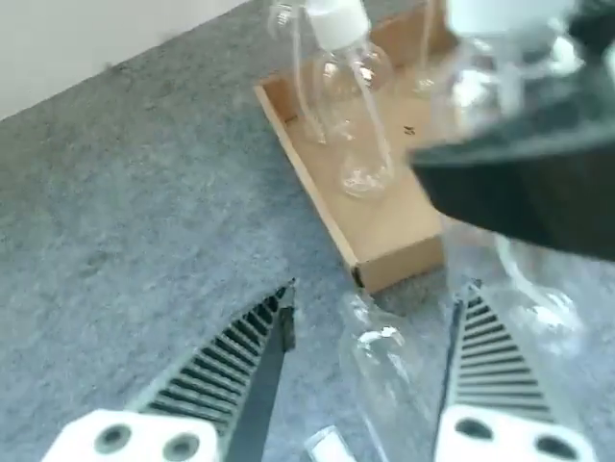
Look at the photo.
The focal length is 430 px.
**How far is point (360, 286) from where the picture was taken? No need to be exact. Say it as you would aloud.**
Twenty-three centimetres.

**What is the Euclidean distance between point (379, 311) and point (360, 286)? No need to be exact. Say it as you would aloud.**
Two centimetres.

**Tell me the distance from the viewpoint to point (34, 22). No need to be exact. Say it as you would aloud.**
Thirty-five centimetres.

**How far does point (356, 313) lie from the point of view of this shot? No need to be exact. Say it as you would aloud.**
Twenty-four centimetres.

